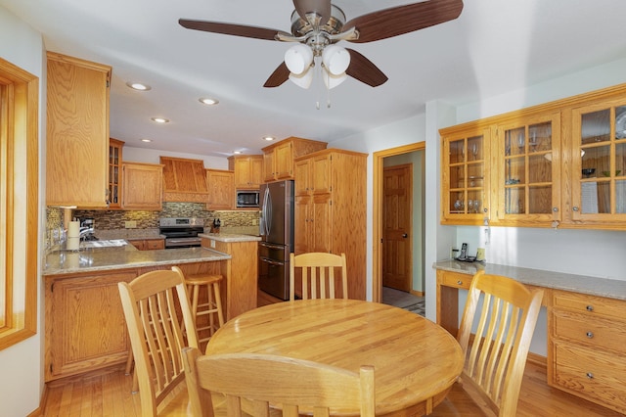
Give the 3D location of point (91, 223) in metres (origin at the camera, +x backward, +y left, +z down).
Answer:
(-4.71, 3.42, 0.23)

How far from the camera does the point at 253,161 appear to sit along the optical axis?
5.68 meters

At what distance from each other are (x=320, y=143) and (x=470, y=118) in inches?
86.1

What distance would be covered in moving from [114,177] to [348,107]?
3917 millimetres

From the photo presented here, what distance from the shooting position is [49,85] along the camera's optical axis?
2.14 metres

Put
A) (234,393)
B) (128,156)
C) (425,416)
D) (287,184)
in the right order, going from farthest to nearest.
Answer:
(128,156)
(287,184)
(425,416)
(234,393)

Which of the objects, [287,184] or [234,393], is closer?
[234,393]

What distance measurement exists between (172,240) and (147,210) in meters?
0.73

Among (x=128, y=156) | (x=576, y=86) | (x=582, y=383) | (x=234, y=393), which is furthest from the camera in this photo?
(x=128, y=156)

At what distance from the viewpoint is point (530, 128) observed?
8.08 feet

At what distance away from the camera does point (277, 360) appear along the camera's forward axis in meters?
0.55

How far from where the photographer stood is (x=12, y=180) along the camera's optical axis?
1806 millimetres

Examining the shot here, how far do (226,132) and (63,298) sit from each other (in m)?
2.68

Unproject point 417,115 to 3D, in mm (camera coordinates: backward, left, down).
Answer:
(-3404, -1159, -1029)

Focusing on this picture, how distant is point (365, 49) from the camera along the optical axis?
2.07 m

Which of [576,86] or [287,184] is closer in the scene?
[576,86]

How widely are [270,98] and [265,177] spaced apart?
7.36 ft

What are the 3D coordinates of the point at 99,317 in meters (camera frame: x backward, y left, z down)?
(-2.34, 1.63, 0.83)

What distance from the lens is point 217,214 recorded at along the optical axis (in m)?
6.19

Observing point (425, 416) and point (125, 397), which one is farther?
point (125, 397)

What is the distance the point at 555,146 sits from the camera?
7.56 feet

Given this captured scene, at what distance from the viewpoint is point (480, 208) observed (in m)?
2.75

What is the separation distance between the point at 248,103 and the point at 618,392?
11.7 ft
